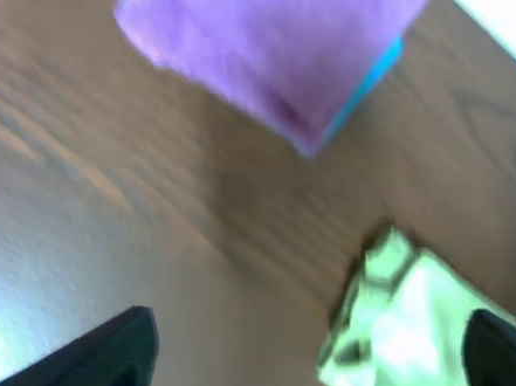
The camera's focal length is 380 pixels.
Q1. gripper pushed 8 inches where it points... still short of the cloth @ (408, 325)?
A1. no

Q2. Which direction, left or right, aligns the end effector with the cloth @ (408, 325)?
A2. right

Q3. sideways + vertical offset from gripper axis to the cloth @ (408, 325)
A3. right 3.0 inches, then down 5.5 inches

